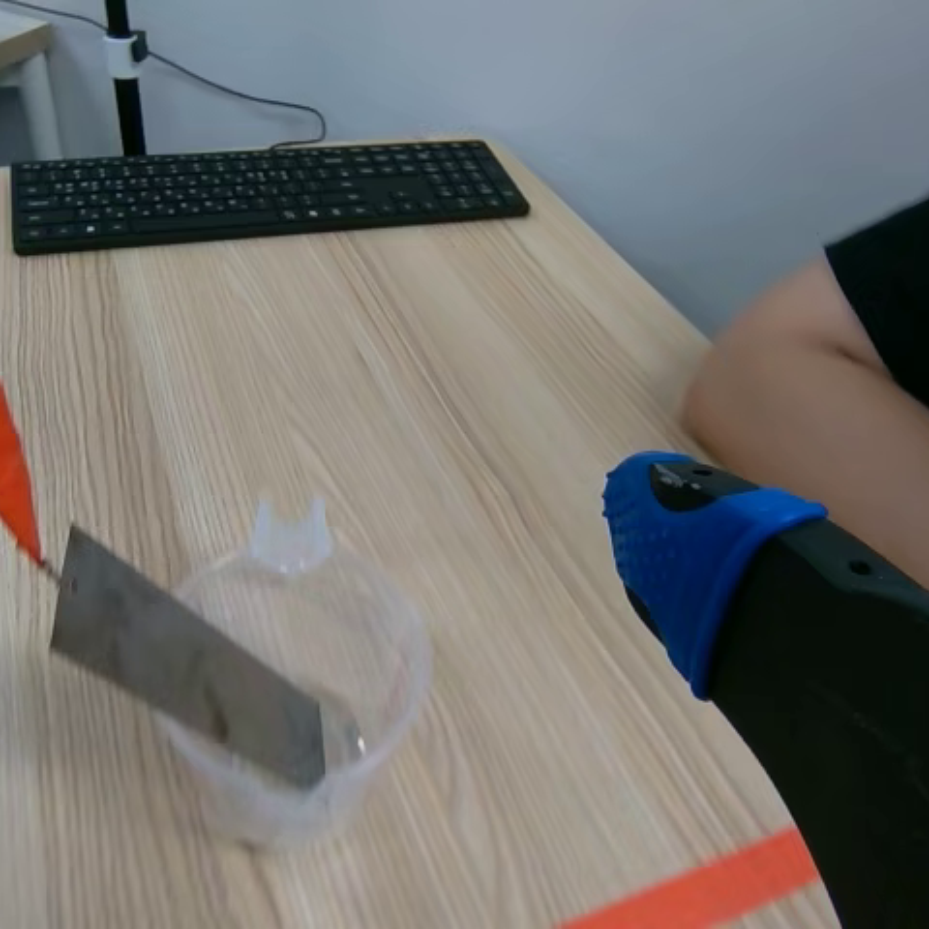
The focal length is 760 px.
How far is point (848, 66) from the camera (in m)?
0.616
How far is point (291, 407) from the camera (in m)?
0.464
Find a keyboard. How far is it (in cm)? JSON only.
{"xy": [269, 192], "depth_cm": 61.8}
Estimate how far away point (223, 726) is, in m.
0.254
